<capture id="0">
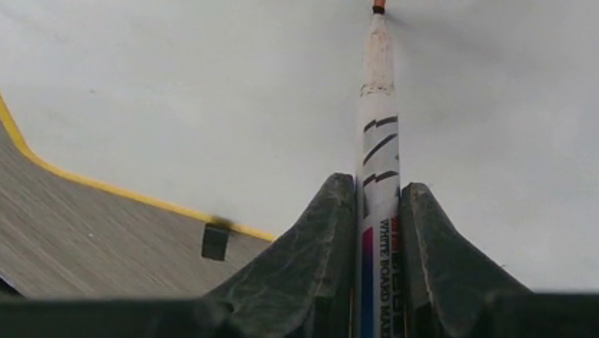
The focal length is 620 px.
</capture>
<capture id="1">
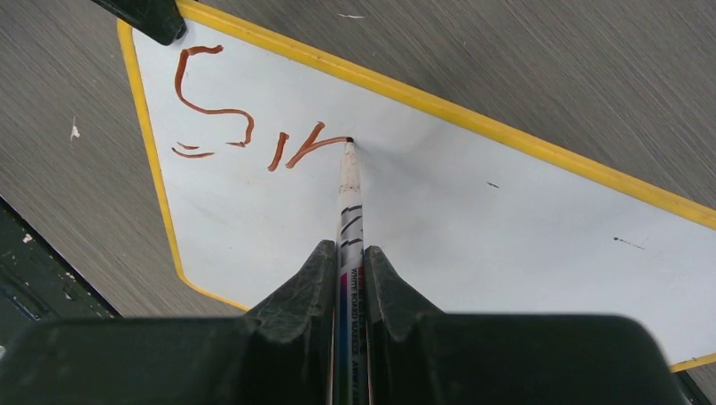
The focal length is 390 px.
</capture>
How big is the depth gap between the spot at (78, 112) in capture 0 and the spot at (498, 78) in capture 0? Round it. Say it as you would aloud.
eleven centimetres

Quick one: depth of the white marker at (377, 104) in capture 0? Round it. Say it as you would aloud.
fifteen centimetres

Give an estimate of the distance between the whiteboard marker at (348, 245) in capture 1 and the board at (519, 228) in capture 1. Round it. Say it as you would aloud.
ten centimetres

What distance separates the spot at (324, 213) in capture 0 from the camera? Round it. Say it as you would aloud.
twelve centimetres

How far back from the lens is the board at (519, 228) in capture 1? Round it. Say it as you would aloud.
nineteen centimetres

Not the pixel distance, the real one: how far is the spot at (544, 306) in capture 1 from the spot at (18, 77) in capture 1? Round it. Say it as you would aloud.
fifty centimetres

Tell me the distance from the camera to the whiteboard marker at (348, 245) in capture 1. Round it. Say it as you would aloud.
fourteen centimetres

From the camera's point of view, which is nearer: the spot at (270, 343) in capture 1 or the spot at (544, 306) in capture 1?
the spot at (270, 343) in capture 1

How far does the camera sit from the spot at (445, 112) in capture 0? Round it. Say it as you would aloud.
twenty-one centimetres

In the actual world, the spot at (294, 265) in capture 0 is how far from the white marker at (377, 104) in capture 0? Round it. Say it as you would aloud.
six centimetres

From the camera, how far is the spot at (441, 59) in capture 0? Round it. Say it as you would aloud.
nineteen centimetres

